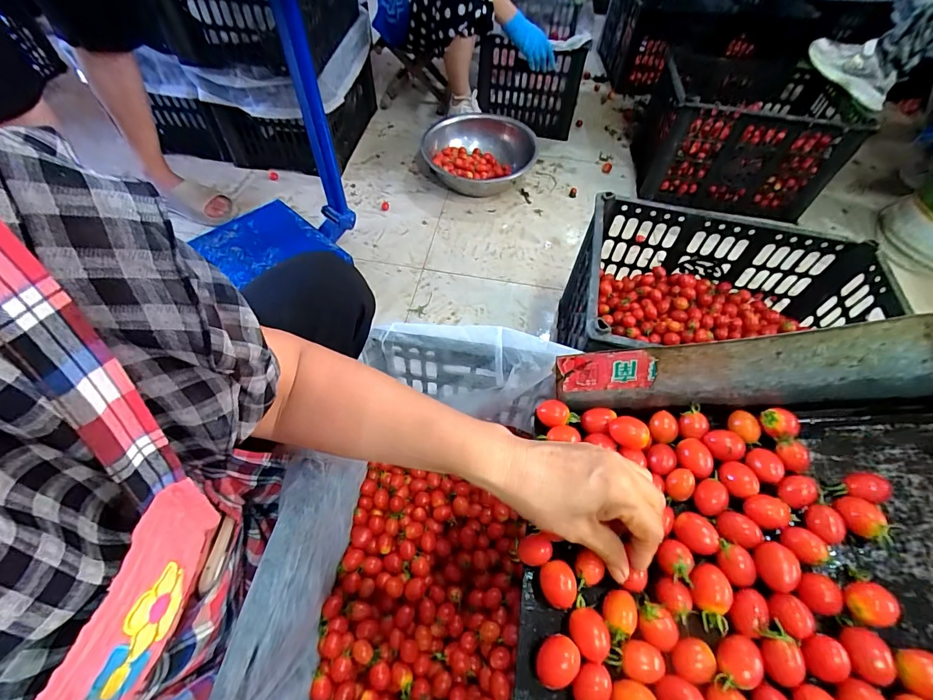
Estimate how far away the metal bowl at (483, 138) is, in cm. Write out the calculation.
Endpoints: (419, 152), (537, 152)
Real span ≈ 34.7 cm
Span in pixels = 537 - 419 = 118 px
Focal length ≈ 410 px
Depth = focal length × real span / span in pixels = 410 × 34.7 / 118 = 120.6 cm
